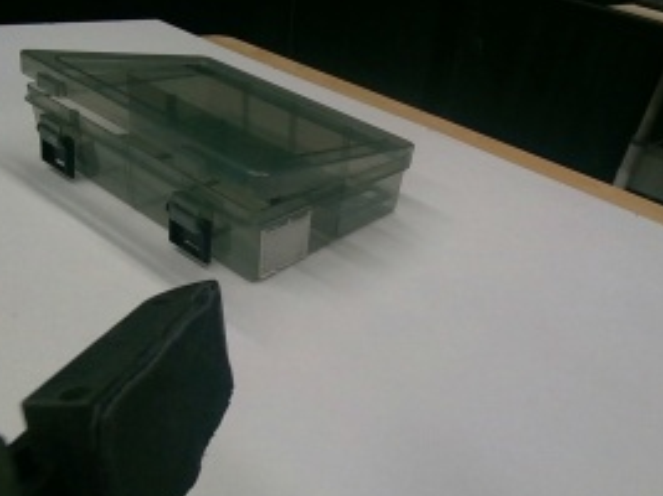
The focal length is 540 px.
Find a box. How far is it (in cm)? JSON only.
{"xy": [212, 147], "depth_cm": 25.1}
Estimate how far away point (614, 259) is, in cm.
36.6
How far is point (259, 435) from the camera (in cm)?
19.8
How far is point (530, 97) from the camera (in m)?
2.108
